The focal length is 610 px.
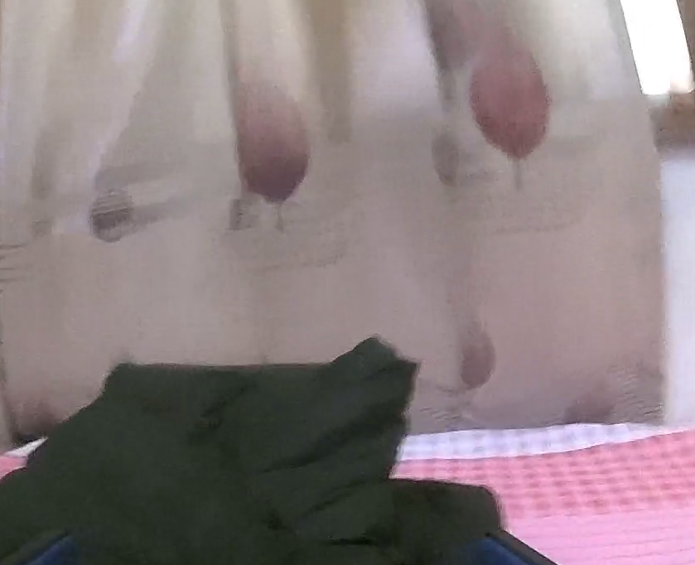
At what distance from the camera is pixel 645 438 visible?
61.1cm

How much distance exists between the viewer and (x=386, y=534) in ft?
0.835

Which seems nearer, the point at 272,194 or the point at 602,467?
the point at 602,467

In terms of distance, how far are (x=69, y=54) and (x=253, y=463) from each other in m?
0.755

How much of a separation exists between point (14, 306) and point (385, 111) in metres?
0.595

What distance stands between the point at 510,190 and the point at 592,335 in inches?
7.13

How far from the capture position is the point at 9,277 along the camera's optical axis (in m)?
0.816

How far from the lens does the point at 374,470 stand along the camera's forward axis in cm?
28.6

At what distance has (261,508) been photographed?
27.6 centimetres

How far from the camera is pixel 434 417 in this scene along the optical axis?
28.09 inches

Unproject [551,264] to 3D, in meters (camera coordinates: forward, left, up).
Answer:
(0.646, -0.220, 0.024)

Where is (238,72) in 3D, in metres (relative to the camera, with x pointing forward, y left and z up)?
(0.689, 0.120, 0.249)

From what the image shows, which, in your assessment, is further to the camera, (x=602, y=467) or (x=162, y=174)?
(x=162, y=174)

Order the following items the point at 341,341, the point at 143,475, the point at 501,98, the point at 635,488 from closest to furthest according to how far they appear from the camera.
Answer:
the point at 143,475 < the point at 635,488 < the point at 501,98 < the point at 341,341

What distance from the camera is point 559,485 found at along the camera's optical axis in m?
0.522

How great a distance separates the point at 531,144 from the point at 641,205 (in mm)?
138

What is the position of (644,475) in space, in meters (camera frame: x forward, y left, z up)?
(0.528, -0.291, -0.172)

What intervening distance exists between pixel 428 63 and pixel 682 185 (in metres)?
0.310

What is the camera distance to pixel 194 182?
2.615 ft

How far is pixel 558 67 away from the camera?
60.8 centimetres

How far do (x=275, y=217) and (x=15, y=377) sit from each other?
0.494 meters

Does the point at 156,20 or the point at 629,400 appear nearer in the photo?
the point at 629,400

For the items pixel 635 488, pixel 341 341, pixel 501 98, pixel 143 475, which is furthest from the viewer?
pixel 341 341
